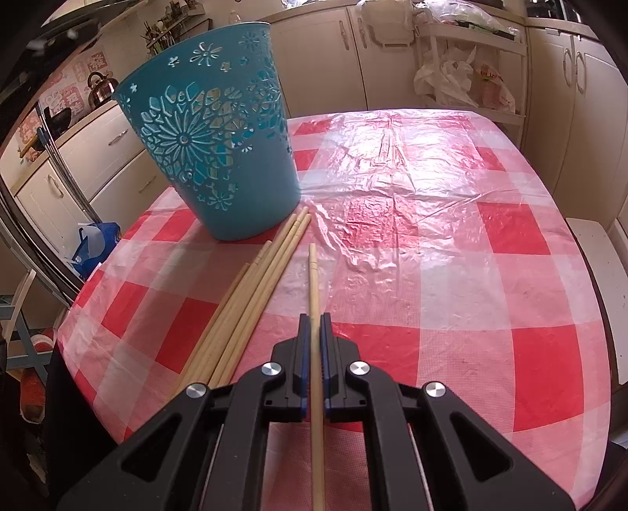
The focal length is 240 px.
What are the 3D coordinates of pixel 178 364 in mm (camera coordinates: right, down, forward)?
(-90, 67, 131)

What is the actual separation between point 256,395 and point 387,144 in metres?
0.280

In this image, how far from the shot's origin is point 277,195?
0.585ft

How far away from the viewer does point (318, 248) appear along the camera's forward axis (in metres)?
0.170

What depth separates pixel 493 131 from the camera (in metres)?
0.233

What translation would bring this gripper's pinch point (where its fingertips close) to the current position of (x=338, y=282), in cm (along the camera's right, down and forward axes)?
(1.3, -2.5, 1.9)

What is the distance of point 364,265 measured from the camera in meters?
0.151

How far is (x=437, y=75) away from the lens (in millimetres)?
500

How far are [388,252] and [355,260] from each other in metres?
0.022

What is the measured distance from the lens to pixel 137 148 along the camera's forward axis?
0.936 meters

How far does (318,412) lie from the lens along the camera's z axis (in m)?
0.096

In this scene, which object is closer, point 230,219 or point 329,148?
point 230,219

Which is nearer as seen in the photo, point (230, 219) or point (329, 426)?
point (329, 426)

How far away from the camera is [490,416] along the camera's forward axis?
0.241 ft

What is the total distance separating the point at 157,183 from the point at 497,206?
148.9 cm

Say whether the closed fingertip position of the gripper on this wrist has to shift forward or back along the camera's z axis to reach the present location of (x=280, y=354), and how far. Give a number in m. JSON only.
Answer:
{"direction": "back", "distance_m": 0.039}

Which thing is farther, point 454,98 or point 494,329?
point 454,98

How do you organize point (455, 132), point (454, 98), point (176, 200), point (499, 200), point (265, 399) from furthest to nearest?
point (454, 98)
point (176, 200)
point (455, 132)
point (499, 200)
point (265, 399)

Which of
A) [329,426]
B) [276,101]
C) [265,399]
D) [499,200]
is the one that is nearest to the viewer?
[265,399]

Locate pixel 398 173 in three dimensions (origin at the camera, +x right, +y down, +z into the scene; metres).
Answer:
(0.078, -0.085, 0.209)

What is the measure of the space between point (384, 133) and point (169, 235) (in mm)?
291

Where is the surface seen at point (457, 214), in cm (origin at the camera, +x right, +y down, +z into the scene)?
(10.9, -3.7, 16.0)

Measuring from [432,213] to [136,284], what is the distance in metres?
0.277

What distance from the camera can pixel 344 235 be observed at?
173 millimetres

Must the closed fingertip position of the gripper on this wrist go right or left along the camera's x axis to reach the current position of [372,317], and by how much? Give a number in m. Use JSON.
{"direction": "right", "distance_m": 0.030}

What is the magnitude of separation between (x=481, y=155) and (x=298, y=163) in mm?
214

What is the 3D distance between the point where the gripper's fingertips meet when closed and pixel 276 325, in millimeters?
25
